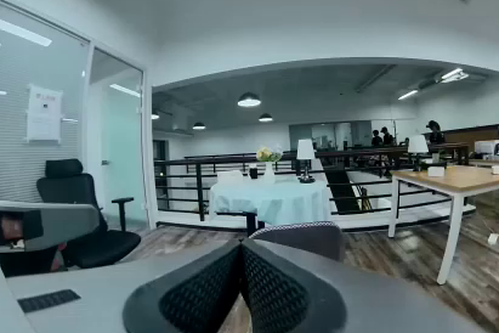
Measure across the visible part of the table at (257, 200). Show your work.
Physical size ≈ 87.7 cm
Edge pixels: (210, 198), (329, 205)
Size in pixels = √((329 − 210)² + (205 − 198)²) = 119 px
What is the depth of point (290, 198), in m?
1.109
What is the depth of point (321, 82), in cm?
497.6
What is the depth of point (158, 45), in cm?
262.9
